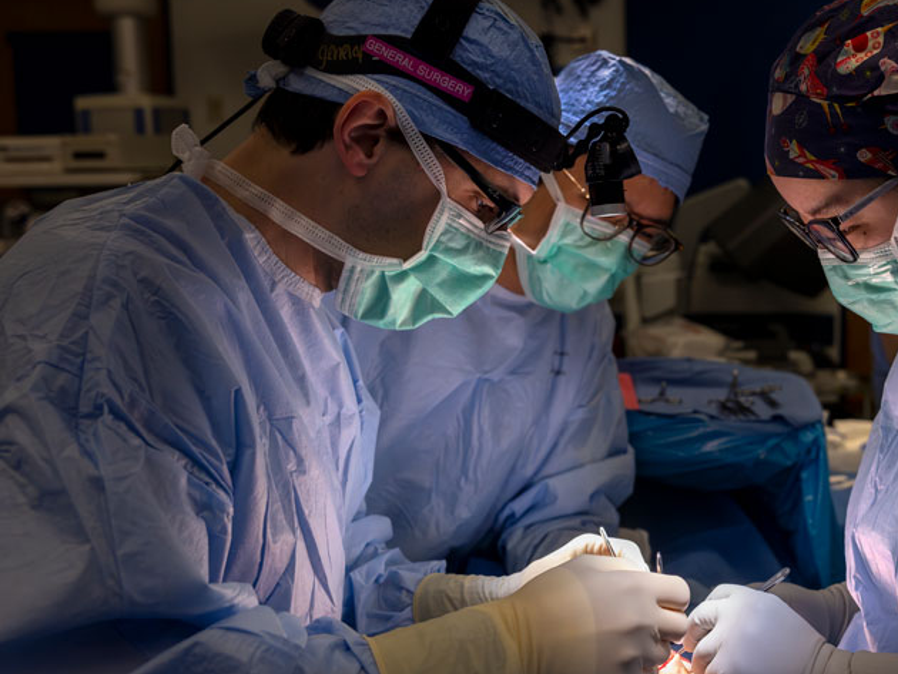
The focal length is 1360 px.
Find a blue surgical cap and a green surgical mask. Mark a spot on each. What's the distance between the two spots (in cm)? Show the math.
Blue surgical cap: pixel (473, 50), depth ≈ 114.0 cm
Green surgical mask: pixel (426, 274), depth ≈ 121.3 cm
Gap in the image plane ≈ 19.0 cm
Depth gap = 121.3 - 114.0 = 7.3 cm
Straight-line distance = √(gap in the image plane² + depth gap²) = √(19.0² + 7.3²) = 20.4 cm
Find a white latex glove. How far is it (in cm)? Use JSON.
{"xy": [499, 587], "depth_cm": 130.1}
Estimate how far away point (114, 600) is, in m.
0.875
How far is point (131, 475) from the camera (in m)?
0.890
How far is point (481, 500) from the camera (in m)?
1.537
